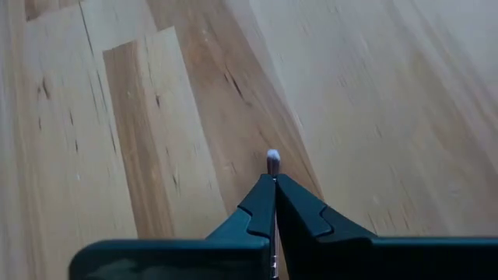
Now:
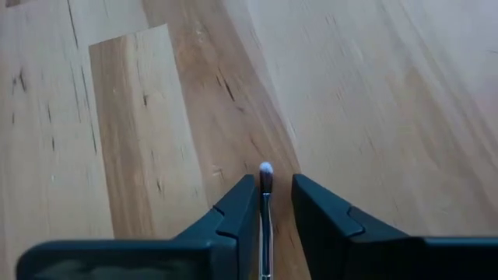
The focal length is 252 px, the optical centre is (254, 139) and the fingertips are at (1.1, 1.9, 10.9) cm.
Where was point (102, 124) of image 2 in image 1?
[119, 124]
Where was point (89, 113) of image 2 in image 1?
[107, 115]
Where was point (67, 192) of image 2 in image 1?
[91, 190]
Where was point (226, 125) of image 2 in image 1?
[234, 120]
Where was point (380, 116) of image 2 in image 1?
[386, 103]
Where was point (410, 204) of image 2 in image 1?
[420, 189]
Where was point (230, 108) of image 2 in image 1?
[239, 103]
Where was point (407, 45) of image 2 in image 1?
[412, 30]
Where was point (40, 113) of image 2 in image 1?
[62, 117]
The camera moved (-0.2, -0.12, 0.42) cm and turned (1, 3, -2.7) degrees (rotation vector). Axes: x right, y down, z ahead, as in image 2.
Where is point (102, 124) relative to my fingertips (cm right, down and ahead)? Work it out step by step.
Match in image 1: (119, 124)
Lens distortion: small
With the camera's turn undone = (119, 124) rotated by (-1, -3, 2.7) degrees = (102, 121)
Shift in y = 121 - 124 = -3 px, too small to triangulate
Depth by eye ≈ 12.2 cm
Right of the camera = (x - centre x) · depth / focal length = (102 - 254) · 12.2 / 252 = -7.4 cm
Down from the camera = (y - centre y) · depth / focal length = (124 - 139) · 12.2 / 252 = -0.7 cm
Offset = (right, down, depth) - fingertips = (-7.4, -0.7, 12.2) - (1.1, 1.9, 10.9) = (-8.5, -2.6, 1.3) cm
Would the fingertips close on that exact spot? no
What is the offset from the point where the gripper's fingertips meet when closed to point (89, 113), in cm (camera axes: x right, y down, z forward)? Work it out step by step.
Match in image 1: (107, 115)
Lens distortion: small
With the camera's turn undone = (107, 115) rotated by (-1, -3, 2.7) degrees = (90, 111)
Shift in y = 111 - 113 = -2 px, too small to triangulate
Depth by eye ≈ 12.4 cm
Right of the camera = (x - centre x) · depth / focal length = (89 - 254) · 12.4 / 252 = -8.1 cm
Down from the camera = (y - centre y) · depth / focal length = (113 - 139) · 12.4 / 252 = -1.3 cm
Offset = (right, down, depth) - fingertips = (-8.1, -1.3, 12.4) - (1.1, 1.9, 10.9) = (-9.2, -3.2, 1.5) cm
Would the fingertips close on that exact spot? no
